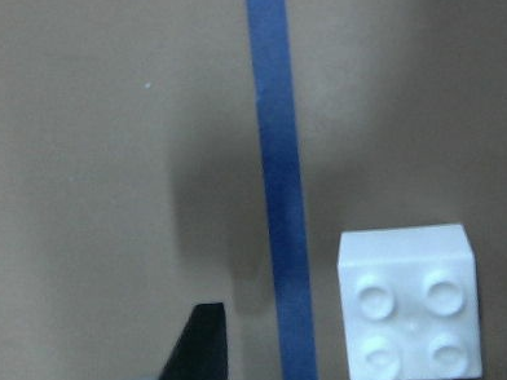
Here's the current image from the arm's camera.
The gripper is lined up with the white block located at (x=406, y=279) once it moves 0.4 cm right and 1.7 cm up.
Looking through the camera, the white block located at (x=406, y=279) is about 14.2 cm away.
